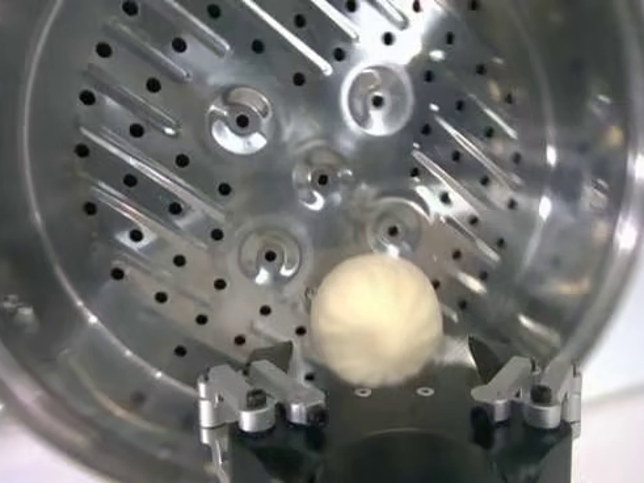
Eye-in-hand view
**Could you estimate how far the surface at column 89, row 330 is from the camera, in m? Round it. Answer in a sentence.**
Seen from the camera, the surface at column 89, row 330 lies at a depth of 0.23m.

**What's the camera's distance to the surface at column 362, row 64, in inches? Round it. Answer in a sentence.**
The camera sees the surface at column 362, row 64 at a depth of 9in.

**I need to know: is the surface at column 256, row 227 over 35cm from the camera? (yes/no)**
No.

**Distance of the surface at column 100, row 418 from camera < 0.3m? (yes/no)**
Yes.

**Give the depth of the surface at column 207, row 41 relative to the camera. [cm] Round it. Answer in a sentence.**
From the viewpoint of this photo, the surface at column 207, row 41 is 22cm away.

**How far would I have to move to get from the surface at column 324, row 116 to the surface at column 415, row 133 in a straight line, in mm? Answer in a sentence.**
The surface at column 324, row 116 and the surface at column 415, row 133 sit about 53mm from each other.

